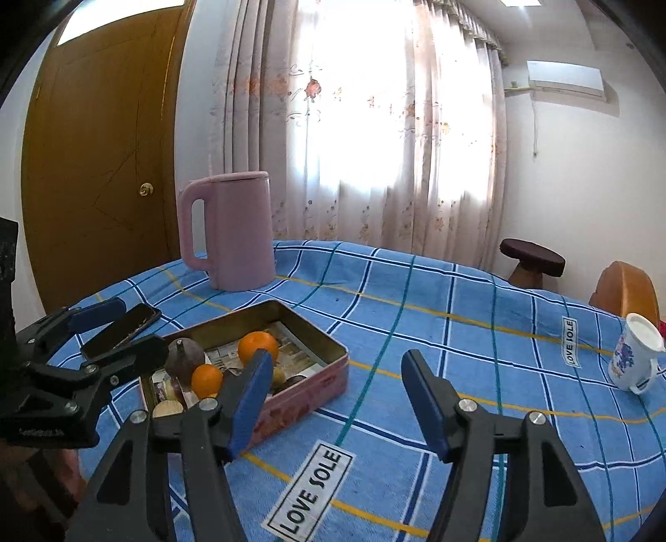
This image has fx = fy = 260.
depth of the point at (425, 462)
Approx. 17 centimetres.
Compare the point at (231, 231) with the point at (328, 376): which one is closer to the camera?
The point at (328, 376).
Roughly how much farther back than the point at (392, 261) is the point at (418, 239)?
Approx. 108 centimetres.
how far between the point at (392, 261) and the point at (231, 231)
Approx. 29 centimetres.
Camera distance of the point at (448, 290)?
Approx. 40 centimetres.
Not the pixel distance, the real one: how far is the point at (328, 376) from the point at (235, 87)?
Approx. 107 centimetres.
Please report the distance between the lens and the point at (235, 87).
Approx. 72 centimetres.
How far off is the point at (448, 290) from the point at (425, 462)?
Approx. 29 centimetres.
